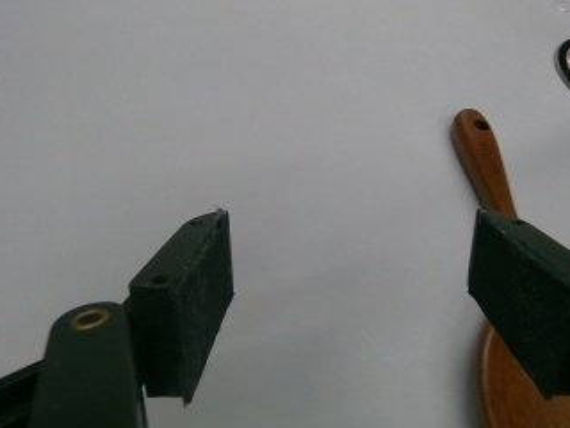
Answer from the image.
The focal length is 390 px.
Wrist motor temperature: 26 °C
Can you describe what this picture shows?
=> My two dark gripper jaws are spread apart over a plain pale surface, with a brown wooden spoon partly hidden behind the right jaw and a bit of a dark-rimmed object at the upper right edge.
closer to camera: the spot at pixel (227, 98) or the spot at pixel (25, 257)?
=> spot at pixel (25, 257)
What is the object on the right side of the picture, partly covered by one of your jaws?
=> It's a brown wooden spoon with a hole in the end of its handle.
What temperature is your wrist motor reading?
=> My wrist motor is reading 26 °C.
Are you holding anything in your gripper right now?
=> No, my gripper is open and there's nothing held between its jaws.
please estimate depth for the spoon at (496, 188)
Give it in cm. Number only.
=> 19.4
